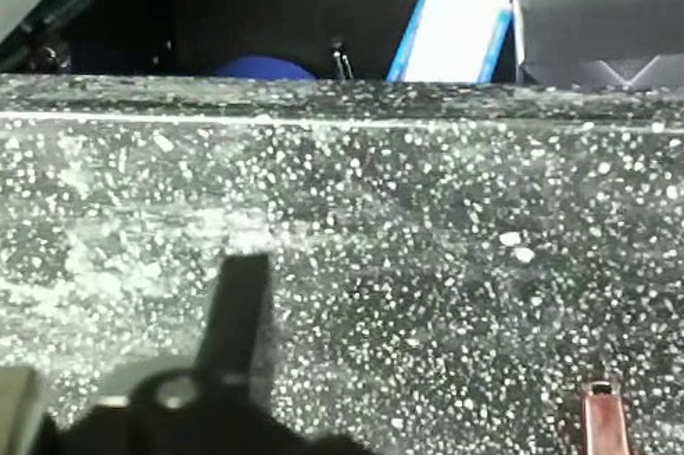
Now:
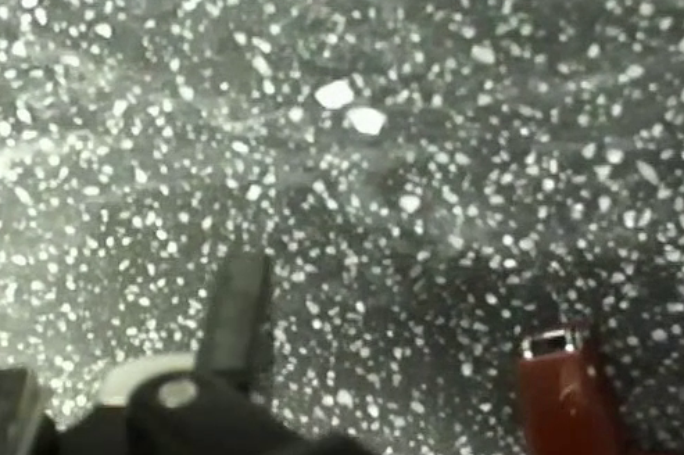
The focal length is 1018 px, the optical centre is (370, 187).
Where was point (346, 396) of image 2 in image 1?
[469, 402]
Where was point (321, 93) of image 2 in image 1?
[502, 236]
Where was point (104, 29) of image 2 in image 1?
[392, 185]
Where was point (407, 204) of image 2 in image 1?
[534, 301]
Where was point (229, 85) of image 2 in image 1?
[453, 224]
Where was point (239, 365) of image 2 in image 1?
on the gripper
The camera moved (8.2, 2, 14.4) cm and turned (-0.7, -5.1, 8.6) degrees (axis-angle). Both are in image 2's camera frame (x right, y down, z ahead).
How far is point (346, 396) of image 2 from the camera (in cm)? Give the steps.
Same point in image 1: (469, 402)
Lens distortion: small
With the camera's turn undone = (469, 402) rotated by (0.7, 5.1, -8.6) degrees = (592, 368)
Shift in x = 592 - 346 = 246 px
Pixels from centre = 592 - 370 = 222 px
Depth = (focal length · move right - pixels from centre · move ahead) / shift = (1018 · 8.2 - 222 · 14.4) / 246 = (8347.6 - 3196.8) / 246 = 5150.8 / 246 = 20.9 cm
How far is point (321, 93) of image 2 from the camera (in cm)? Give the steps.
Same point in image 1: (502, 236)
Lens distortion: small
With the camera's turn undone = (502, 236) rotated by (0.7, 5.1, -8.6) degrees = (600, 197)
Shift in x = 600 - 321 = 279 px
Pixels from centre = 600 - 370 = 230 px
Depth = (focal length · move right - pixels from centre · move ahead) / shift = (1018 · 8.2 - 230 · 14.4) / 279 = (8347.6 - 3312) / 279 = 5035.6 / 279 = 18.0 cm
